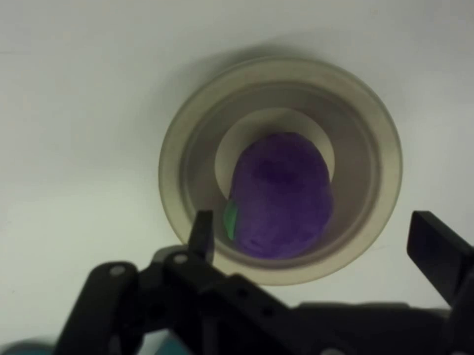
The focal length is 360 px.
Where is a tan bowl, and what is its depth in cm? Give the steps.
Position in the image: (274, 95)
Opposite edges: (159, 171), (401, 171)
Apparent size = 401 - 159 = 242 px
True size: about 16.0 cm
Depth = focal length * true size / apparent size = 360 * 16.0 / 242 = 23.8 cm
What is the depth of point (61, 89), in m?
0.250
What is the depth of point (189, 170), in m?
0.243
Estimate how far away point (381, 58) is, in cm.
24.4
